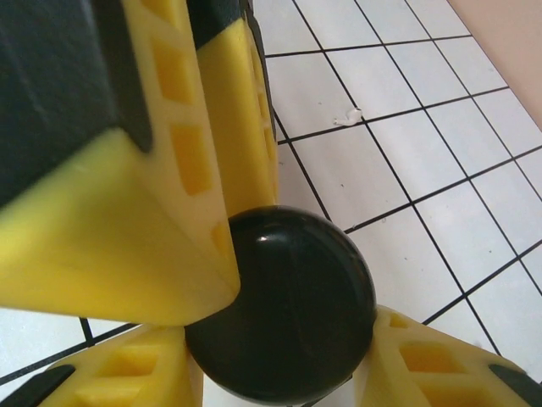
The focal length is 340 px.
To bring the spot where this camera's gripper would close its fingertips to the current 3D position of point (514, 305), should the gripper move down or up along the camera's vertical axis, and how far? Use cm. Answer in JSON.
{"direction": "down", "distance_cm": 6.4}

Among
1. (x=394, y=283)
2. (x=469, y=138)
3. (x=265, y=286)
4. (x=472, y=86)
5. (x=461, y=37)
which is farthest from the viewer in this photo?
(x=461, y=37)

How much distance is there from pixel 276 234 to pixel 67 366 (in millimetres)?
49

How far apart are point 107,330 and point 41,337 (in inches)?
1.42

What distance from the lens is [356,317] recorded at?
7.5cm

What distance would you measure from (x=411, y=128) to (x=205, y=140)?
37.9 centimetres

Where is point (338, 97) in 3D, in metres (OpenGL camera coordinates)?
(0.073, 0.119, -0.362)

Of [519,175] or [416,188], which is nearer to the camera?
[416,188]

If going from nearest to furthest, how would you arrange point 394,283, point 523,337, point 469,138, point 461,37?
point 394,283
point 523,337
point 469,138
point 461,37

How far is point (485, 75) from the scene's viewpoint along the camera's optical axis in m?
0.483

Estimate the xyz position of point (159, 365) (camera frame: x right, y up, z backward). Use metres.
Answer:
(-0.022, -0.031, -0.065)

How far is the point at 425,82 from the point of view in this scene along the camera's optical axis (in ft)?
1.400

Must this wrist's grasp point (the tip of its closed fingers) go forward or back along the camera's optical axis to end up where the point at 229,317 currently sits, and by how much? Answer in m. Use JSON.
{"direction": "back", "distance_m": 0.018}

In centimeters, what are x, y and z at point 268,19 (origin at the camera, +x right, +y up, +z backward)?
(-0.3, 20.9, -37.2)

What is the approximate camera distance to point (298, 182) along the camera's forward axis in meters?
0.302

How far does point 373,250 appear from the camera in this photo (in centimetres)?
30.0

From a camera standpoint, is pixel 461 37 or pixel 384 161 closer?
pixel 384 161

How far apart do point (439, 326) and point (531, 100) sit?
0.396 meters

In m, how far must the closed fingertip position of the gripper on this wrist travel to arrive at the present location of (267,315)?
0.022

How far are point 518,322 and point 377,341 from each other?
34.7 cm

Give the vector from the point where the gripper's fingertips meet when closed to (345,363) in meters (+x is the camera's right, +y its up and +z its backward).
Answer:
(0.015, -0.001, 0.018)

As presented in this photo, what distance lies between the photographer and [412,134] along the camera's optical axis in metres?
0.380

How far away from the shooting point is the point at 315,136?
12.97 inches

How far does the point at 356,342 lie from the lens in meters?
0.075

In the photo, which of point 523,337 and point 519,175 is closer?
point 523,337

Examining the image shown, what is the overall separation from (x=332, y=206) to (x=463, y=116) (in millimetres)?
256
